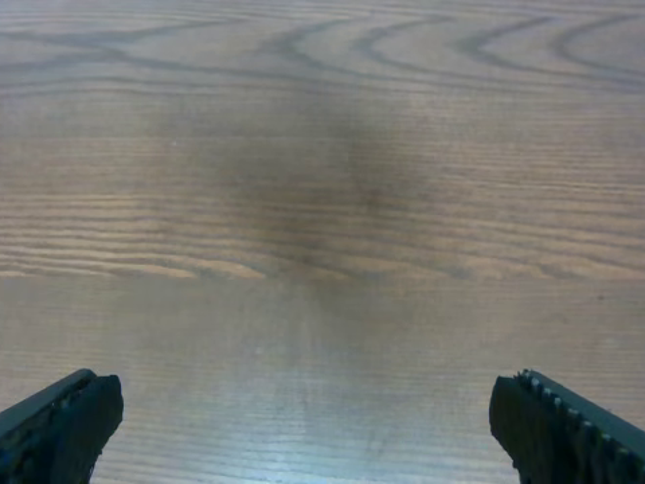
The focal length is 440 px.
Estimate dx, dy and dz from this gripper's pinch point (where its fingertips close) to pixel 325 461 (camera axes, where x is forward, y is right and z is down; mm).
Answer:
(245, 6, 138)

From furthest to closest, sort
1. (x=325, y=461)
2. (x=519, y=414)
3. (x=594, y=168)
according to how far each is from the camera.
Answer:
(x=594, y=168) > (x=325, y=461) > (x=519, y=414)

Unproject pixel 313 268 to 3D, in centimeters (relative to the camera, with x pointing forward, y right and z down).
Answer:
(38.8, -0.8, 2.3)

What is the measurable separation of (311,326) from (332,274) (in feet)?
0.159

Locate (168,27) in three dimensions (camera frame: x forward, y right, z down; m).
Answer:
(0.472, -0.169, -0.236)

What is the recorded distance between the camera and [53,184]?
0.415 m

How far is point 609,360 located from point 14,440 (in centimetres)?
41.7

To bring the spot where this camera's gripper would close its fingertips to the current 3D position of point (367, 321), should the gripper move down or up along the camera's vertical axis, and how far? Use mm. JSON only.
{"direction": "down", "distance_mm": 34}

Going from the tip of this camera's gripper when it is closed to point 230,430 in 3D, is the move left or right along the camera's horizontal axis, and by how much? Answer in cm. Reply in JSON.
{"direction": "left", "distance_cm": 7.0}

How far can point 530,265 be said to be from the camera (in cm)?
38.8

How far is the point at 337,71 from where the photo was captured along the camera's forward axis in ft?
1.482

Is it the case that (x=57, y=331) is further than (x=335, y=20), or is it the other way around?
(x=335, y=20)

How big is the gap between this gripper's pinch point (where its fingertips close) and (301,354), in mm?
277

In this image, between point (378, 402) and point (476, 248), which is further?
point (476, 248)

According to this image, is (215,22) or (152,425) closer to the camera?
(152,425)

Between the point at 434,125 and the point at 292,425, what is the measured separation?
1.001ft

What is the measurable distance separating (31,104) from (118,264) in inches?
8.31

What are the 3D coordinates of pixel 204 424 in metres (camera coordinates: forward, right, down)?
(0.349, -0.095, 0.147)

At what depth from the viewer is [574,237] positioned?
0.396m

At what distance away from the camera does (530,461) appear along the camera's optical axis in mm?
85

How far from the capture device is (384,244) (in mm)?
395

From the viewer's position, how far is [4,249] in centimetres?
39.5

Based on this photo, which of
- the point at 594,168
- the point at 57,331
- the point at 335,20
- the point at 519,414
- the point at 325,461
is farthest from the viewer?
the point at 335,20

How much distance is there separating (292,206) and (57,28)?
34.5cm

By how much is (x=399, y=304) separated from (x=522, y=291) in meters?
0.106

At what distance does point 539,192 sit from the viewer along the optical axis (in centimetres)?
40.9

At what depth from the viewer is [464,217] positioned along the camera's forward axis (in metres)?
0.402
